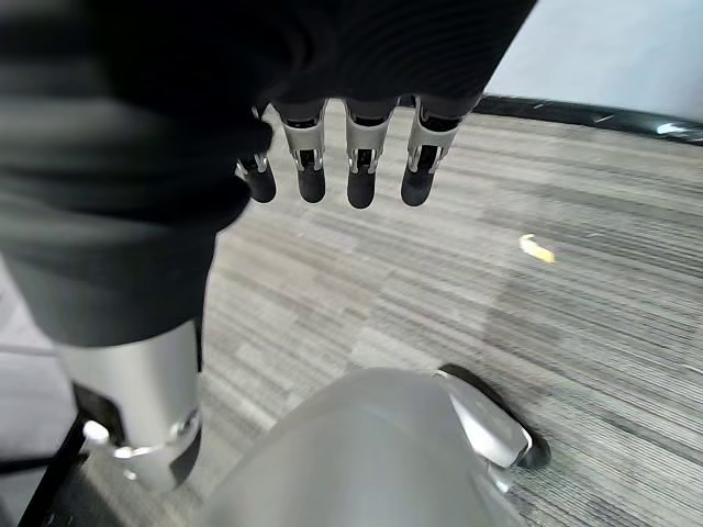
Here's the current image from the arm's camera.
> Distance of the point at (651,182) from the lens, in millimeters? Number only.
535
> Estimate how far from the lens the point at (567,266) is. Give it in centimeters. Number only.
55.8
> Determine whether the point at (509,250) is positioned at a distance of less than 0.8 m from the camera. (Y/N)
Y
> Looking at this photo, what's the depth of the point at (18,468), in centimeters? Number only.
77.2
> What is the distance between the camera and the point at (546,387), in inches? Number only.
20.8
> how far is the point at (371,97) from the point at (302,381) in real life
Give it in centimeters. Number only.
69.3
